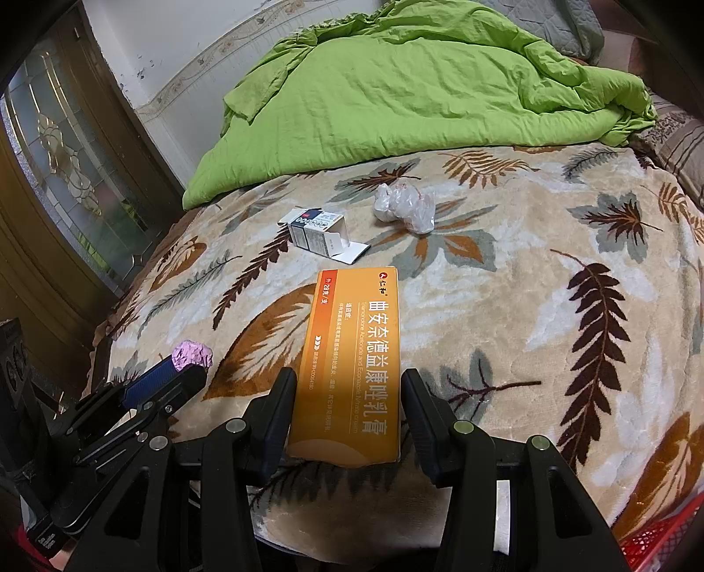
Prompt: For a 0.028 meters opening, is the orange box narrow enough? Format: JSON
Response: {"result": false}

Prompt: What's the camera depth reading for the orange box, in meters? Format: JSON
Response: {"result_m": 0.107}

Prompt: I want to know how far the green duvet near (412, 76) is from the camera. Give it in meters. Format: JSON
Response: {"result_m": 0.418}

